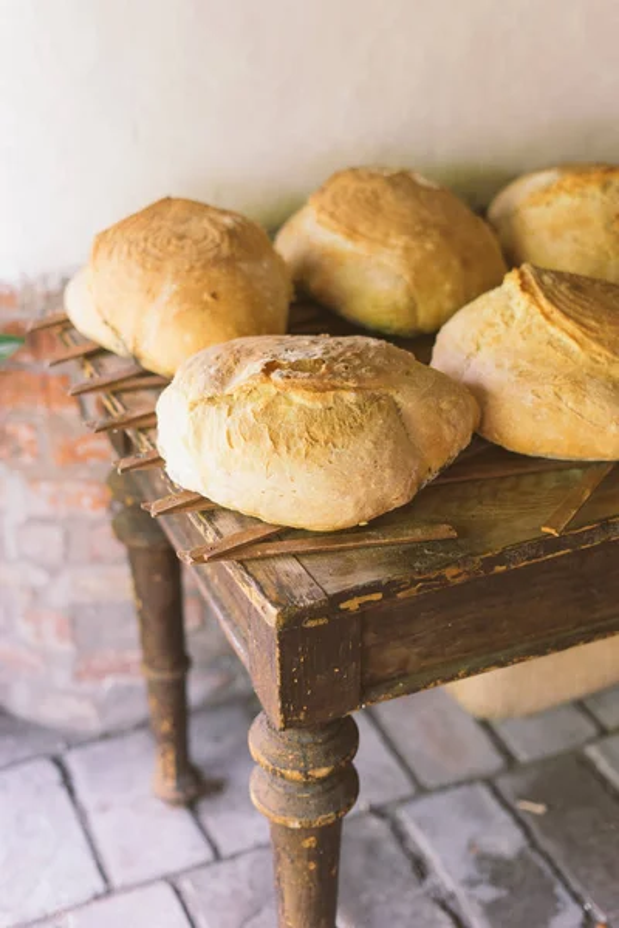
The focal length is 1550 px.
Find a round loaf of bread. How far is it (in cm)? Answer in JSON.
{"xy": [311, 429], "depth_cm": 141.7}
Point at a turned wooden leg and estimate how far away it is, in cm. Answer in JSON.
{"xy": [158, 641], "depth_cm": 197.4}
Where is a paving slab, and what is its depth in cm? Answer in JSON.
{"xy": [132, 812], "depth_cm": 207.5}
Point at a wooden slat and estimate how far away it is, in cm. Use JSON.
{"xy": [339, 543], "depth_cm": 141.9}
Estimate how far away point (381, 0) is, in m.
1.837
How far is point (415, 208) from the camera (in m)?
1.743
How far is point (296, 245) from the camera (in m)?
1.786
